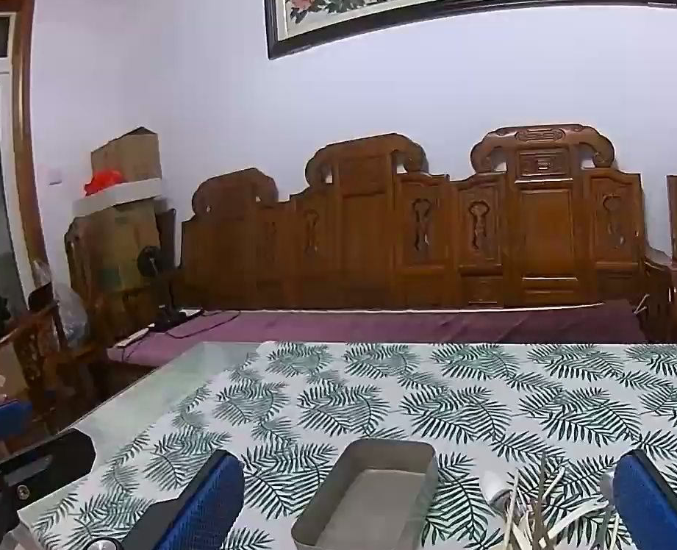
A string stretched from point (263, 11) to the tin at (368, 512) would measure 7 feet.
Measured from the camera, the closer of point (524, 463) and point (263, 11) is point (524, 463).
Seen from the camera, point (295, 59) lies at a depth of 6 feet.
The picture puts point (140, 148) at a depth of 7 feet.
